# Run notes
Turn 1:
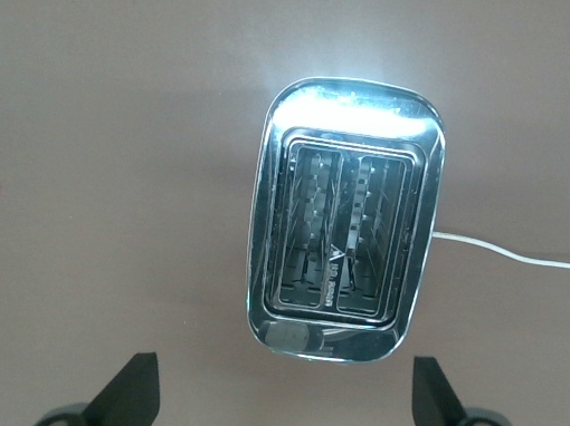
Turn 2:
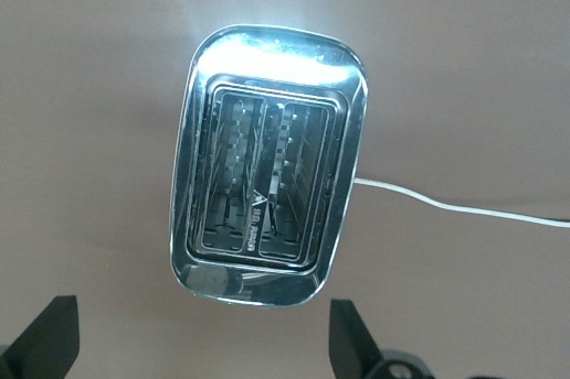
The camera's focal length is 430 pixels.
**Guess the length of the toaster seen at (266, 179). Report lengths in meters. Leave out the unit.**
0.247

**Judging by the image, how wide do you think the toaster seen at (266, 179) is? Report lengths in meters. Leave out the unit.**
0.156

